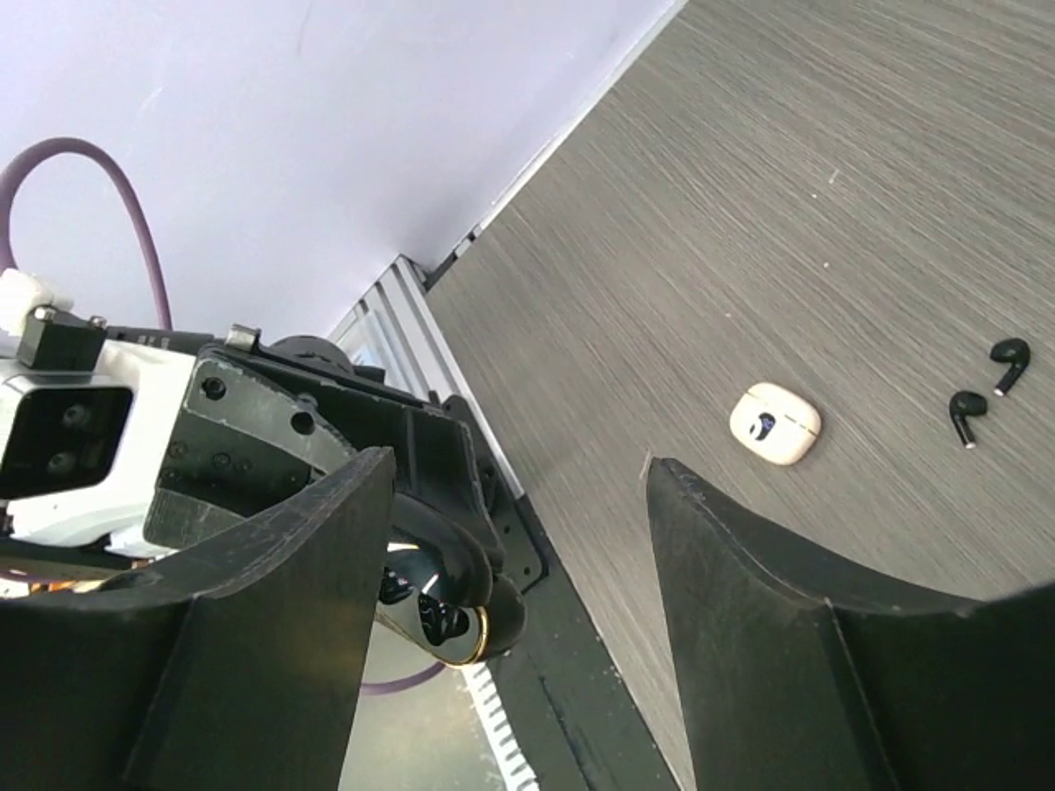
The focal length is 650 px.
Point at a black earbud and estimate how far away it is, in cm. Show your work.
Position in the image: (1012, 350)
Edge pixels: (1010, 340), (1010, 389)
Span in the image = 389 - 340 = 49 px
Real span: about 2.7 cm
Distance = focal length * real span / span in the image = 650 * 2.7 / 49 = 35.8 cm
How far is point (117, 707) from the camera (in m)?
0.06
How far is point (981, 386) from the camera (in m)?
0.36
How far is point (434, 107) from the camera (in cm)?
62.9
